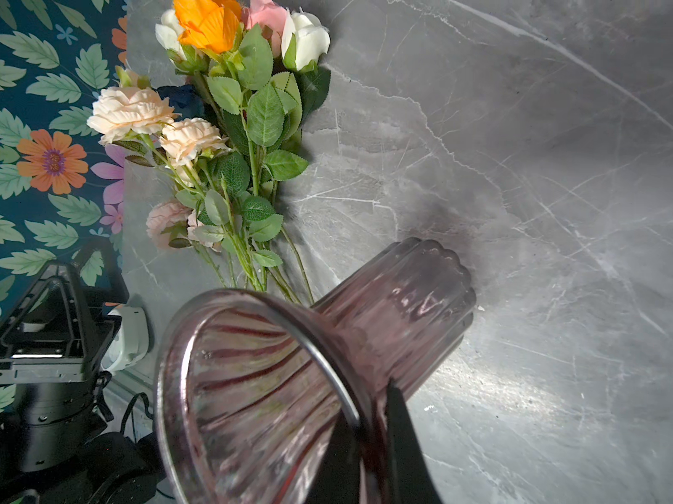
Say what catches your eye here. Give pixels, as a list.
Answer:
- vase (406, 305)

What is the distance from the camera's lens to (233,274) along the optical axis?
425mm

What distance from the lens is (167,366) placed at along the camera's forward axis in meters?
0.112

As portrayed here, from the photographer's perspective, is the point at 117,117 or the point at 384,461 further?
the point at 117,117

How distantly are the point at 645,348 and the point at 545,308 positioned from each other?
2.78 inches

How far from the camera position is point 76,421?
12.50 inches

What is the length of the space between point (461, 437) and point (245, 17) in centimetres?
47.5

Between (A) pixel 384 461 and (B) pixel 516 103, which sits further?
(B) pixel 516 103

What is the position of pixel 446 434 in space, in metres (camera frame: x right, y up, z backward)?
(0.112, -0.173, -0.279)

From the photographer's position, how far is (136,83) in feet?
1.081

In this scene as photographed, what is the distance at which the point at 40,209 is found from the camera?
1.871 ft

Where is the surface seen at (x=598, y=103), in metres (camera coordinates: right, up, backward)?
(0.210, 0.113, -0.200)

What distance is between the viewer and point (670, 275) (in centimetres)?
18.2

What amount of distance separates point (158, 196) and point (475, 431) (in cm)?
57.4

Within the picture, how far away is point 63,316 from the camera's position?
27.4cm

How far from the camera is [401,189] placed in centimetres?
29.2

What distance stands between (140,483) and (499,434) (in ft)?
1.371

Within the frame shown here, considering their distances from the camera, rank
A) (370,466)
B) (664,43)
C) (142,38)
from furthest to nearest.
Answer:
(142,38), (664,43), (370,466)
